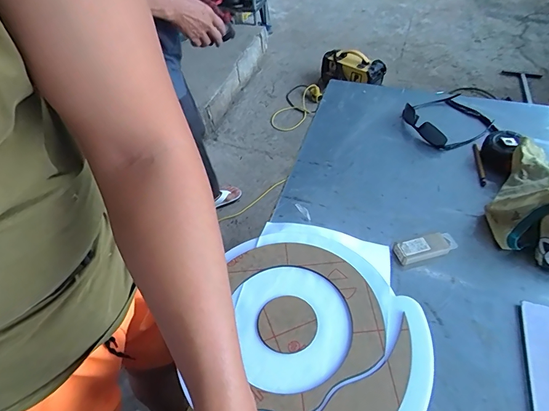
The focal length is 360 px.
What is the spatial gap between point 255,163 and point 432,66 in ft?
4.647

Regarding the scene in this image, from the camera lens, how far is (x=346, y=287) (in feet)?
1.576

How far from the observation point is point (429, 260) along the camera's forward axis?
565 mm

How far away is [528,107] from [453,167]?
31.3 centimetres

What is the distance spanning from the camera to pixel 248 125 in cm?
210.5

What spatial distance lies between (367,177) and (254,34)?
200.5 cm

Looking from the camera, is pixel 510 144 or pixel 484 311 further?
pixel 510 144

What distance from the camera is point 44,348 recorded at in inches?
15.78

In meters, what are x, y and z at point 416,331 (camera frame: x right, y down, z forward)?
(0.172, 0.152, 0.438)

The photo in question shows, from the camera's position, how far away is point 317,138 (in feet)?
2.619

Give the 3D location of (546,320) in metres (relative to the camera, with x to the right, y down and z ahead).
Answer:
(0.377, 0.159, 0.503)

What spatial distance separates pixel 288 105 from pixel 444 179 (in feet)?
5.255

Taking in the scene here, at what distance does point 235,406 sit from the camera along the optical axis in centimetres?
28.2

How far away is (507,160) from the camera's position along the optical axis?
0.690 m

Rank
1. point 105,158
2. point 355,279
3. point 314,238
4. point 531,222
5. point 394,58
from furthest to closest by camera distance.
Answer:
point 394,58
point 531,222
point 314,238
point 355,279
point 105,158

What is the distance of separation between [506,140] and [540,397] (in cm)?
44.6

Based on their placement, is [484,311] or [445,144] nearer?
[484,311]

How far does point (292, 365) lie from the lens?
419mm

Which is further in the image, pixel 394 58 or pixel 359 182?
pixel 394 58

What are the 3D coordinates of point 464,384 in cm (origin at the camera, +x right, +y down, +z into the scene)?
(24.0, 22.6, 45.8)

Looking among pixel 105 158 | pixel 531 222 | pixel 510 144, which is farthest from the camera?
pixel 510 144

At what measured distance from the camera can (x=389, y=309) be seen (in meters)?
0.457

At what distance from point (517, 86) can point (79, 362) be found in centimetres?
266.7
